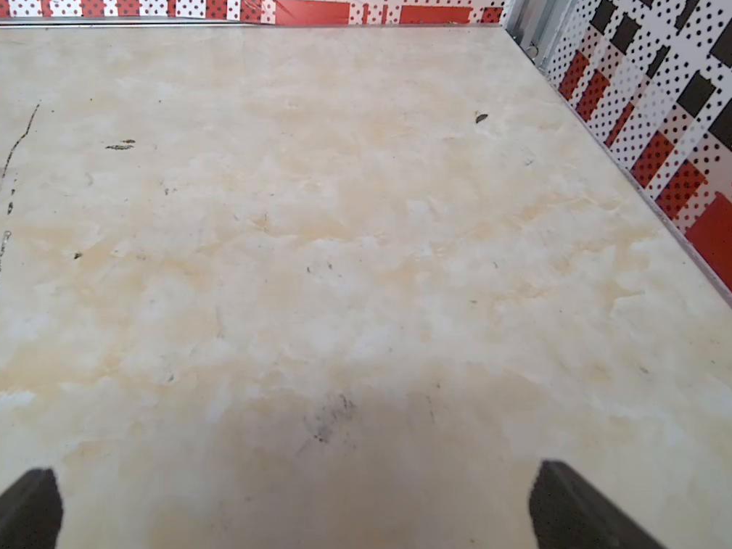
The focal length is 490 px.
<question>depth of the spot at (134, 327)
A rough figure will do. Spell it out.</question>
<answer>Twenty centimetres</answer>
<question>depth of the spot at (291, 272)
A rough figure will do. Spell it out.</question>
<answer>Twenty-three centimetres</answer>
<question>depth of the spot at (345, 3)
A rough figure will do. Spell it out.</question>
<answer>Forty-two centimetres</answer>
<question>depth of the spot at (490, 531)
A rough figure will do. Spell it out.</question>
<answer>Eighteen centimetres</answer>
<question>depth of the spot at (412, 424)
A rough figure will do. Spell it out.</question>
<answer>Twenty centimetres</answer>
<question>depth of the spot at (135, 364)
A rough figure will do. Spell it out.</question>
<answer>Nineteen centimetres</answer>
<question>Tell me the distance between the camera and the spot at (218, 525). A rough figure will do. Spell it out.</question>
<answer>Seventeen centimetres</answer>
